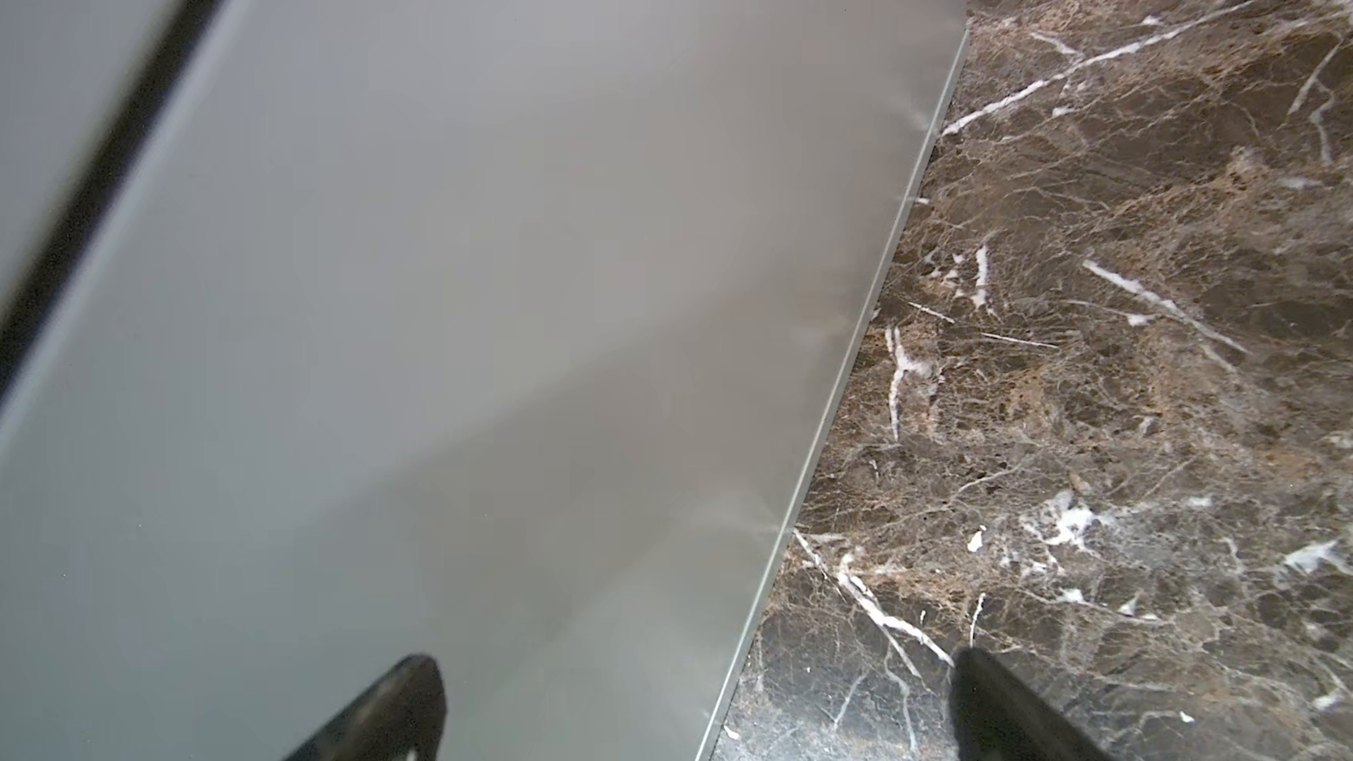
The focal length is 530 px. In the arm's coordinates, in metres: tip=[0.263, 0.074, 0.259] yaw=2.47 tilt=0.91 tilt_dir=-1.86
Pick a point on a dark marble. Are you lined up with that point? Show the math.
Dark marble: at (1164, 323)
Spot straight below the gripper: (875, 614)
Error right in the image ≈ 0.169 m
Error up in the image ≈ 0.141 m
Image right, in the arm's axes = (cos(yaw), sin(yaw)) = (cos(2.47), sin(2.47)) = (-0.783, 0.622)
Image up, in the arm's axes = (-sin(yaw), cos(yaw)) = (-0.622, -0.783)
Move = error right × image right + error up × image up = 0.169 × (-0.783, 0.622) + 0.141 × (-0.622, -0.783) = (-0.220, -0.005) m
New position = tip + move = (0.263, 0.074) + (-0.220, -0.005) = (0.043, 0.069) m
Distance to move = √((-0.220)² + (-0.005)²) = 0.220 m
Lined up (within 0.02 m)? 0.220 ≥ 0.02, so no
